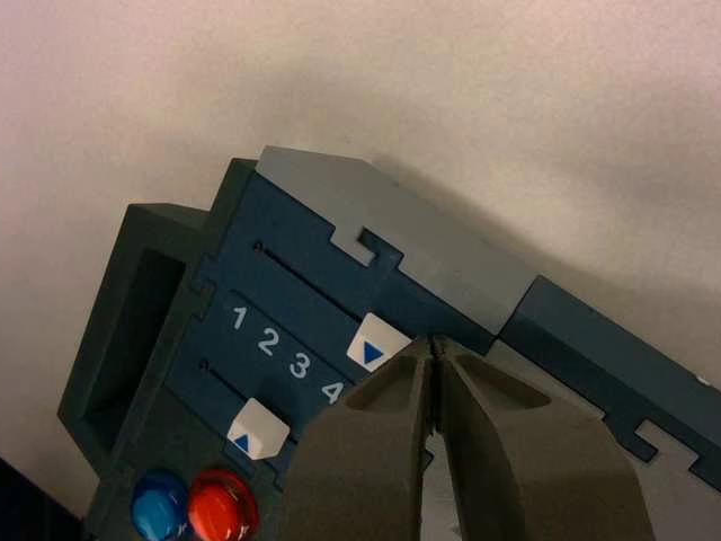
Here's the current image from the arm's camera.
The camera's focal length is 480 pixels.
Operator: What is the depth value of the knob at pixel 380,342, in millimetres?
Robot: 148
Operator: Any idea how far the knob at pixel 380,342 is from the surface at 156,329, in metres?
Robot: 0.128
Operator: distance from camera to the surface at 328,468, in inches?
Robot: 2.8
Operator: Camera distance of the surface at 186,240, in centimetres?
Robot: 18.7
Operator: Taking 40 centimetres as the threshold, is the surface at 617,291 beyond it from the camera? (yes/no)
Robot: no
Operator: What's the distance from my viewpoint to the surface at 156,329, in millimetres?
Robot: 228
